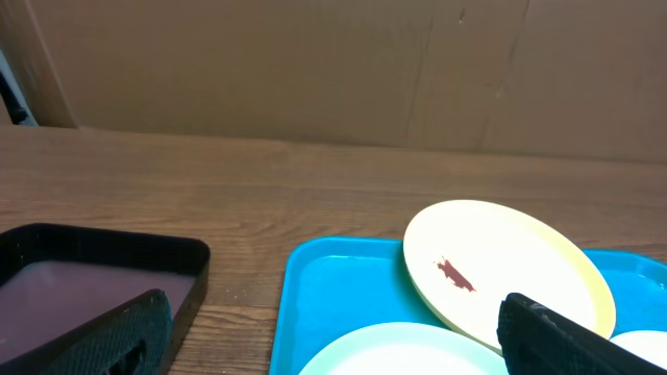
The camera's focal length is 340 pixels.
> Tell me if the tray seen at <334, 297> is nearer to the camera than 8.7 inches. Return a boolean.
False
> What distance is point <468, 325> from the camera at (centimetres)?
27.8
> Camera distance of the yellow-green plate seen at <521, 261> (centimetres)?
35.4
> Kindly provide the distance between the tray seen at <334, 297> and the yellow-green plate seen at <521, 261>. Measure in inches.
8.0
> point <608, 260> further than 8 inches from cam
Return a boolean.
True
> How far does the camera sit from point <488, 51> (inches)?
20.8
